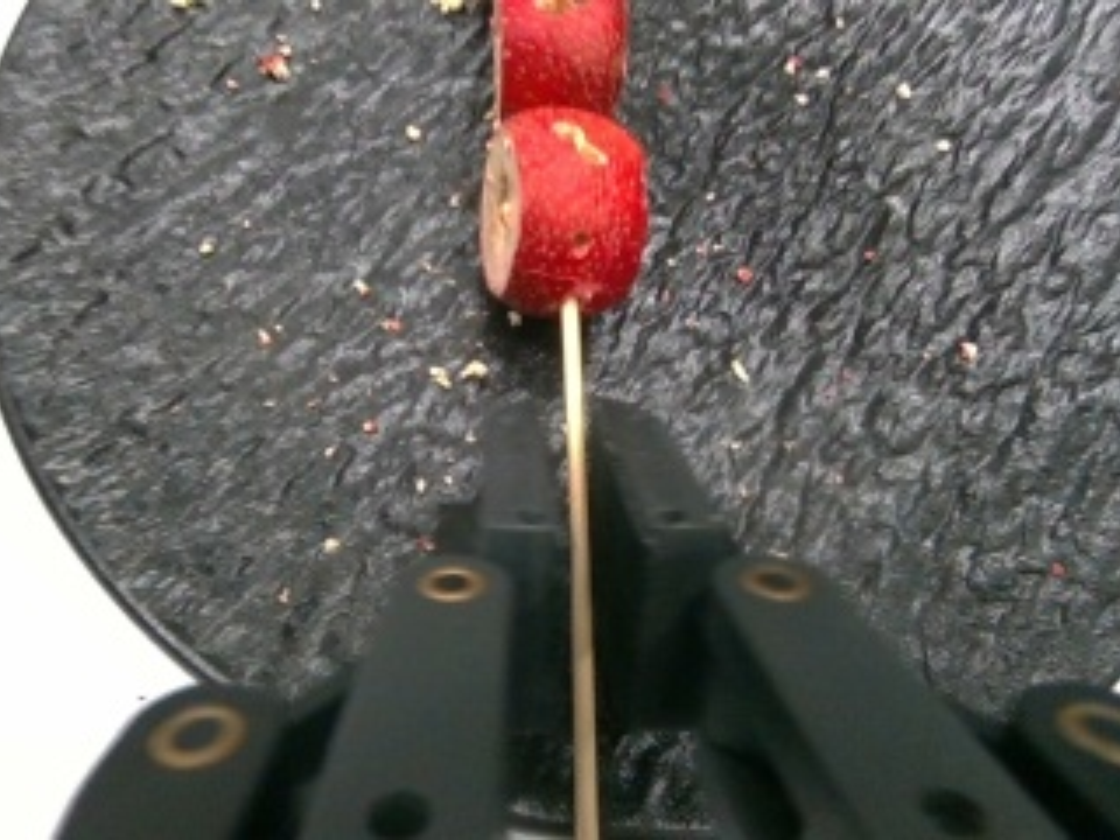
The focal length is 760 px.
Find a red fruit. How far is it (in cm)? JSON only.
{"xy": [565, 162], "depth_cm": 9.7}
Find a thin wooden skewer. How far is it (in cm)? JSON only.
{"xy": [582, 614], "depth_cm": 8.6}
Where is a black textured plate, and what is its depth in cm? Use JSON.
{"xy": [953, 183], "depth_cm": 14.1}
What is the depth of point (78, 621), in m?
0.12
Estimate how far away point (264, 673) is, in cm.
9.5
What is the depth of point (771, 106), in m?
0.15
